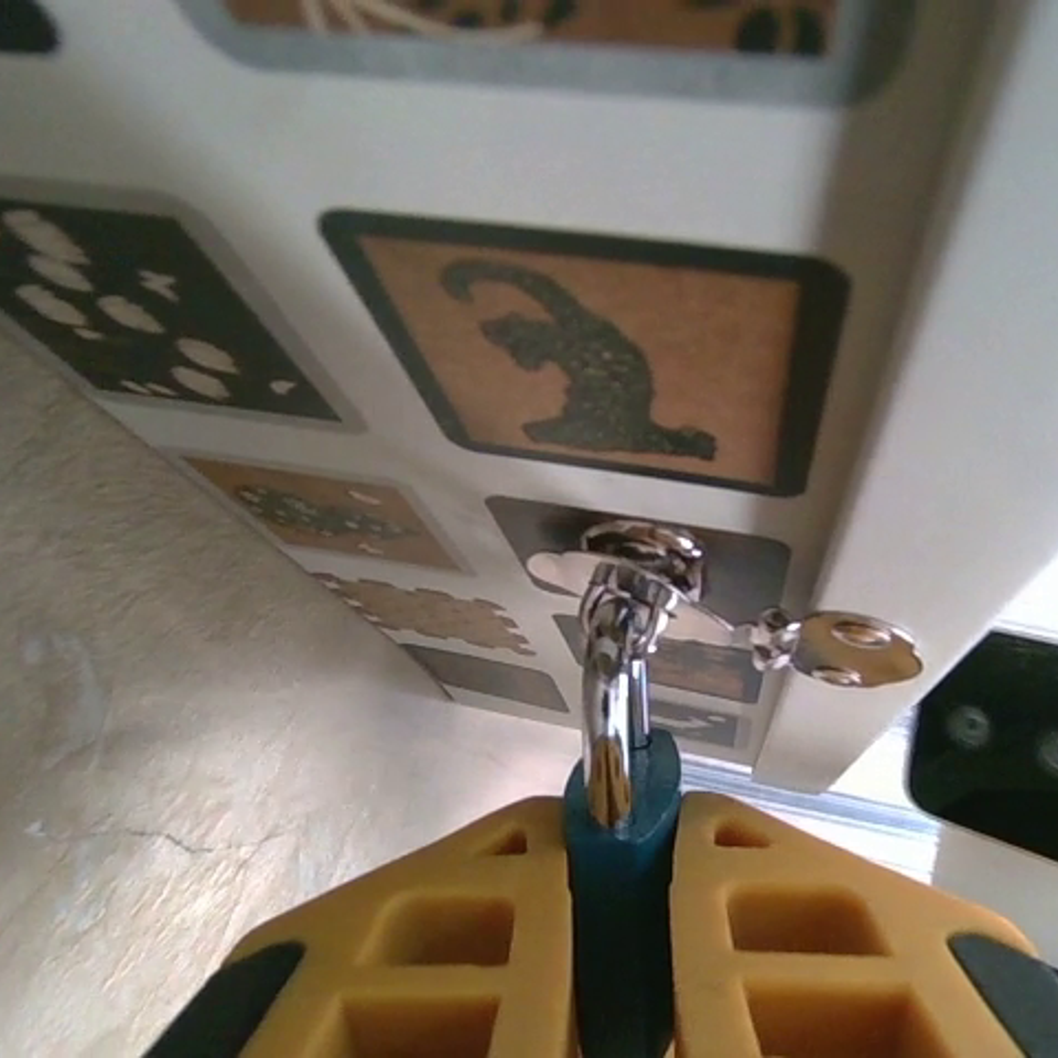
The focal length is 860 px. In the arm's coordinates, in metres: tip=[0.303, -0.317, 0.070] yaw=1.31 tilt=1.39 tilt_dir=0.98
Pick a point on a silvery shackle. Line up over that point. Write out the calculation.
Silvery shackle: at (607, 706)
Where the gripper would land: (178, 749)
Error right in the image: about 0.001 m
Error up in the image: about 0.024 m
Image right, in the arm's axes = (cos(yaw), sin(yaw)) = (cos(1.31), sin(1.31)) = (0.258, 0.966)
Image up, in the arm's axes = (-sin(yaw), cos(yaw)) = (-0.966, 0.258)
Move = error right * image right + error up * image up = 0.001 * (0.258, 0.966) + 0.024 * (-0.966, 0.258) = (-0.023, 0.007) m
New position = tip + move = (0.303, -0.317) + (-0.023, 0.007) = (0.280, -0.310) m
Length of the move = sqrt((-0.023)^2 + 0.007^2) = 0.024 m
Lined up already (within 0.02 m)? 0.024 >= 0.02, so no
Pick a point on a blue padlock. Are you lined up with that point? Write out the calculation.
Blue padlock: at (624, 926)
Where the gripper would land: (178, 749)
Error right in the image: about -0.014 m, ignoring height (the point only appears right of the landing spot because of the viewpoint)
Error up in the image: about 0.012 m, ignoring height (the point only appears below the landing spot because of the viewpoint)
Image right, in the arm's axes = (cos(yaw), sin(yaw)) = (cos(1.31), sin(1.31)) = (0.258, 0.966)
Image up, in the arm's axes = (-sin(yaw), cos(yaw)) = (-0.966, 0.258)
Move = error right * image right + error up * image up = -0.014 * (0.258, 0.966) + 0.012 * (-0.966, 0.258) = (-0.015, -0.010) m
New position = tip + move = (0.303, -0.317) + (-0.015, -0.010) = (0.288, -0.327) m
Length of the move = sqrt((-0.015)^2 + (-0.010)^2) = 0.018 m
Lined up (within 0.02 m)? 0.018 < 0.02, so yes
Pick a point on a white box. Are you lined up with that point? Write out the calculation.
White box: at (951, 265)
Where the gripper would land: (178, 749)
Error right in the image: about -0.001 m
Error up in the image: about 0.070 m
Image right, in the arm's axes = (cos(yaw), sin(yaw)) = (cos(1.31), sin(1.31)) = (0.258, 0.966)
Image up, in the arm's axes = (-sin(yaw), cos(yaw)) = (-0.966, 0.258)
Move = error right * image right + error up * image up = -0.001 * (0.258, 0.966) + 0.070 * (-0.966, 0.258) = (-0.068, 0.017) m
New position = tip + move = (0.303, -0.317) + (-0.068, 0.017) = (0.235, -0.300) m
Length of the move = sqrt((-0.068)^2 + 0.017^2) = 0.070 m
Lined up (within 0.02 m)? 0.070 >= 0.02, so no
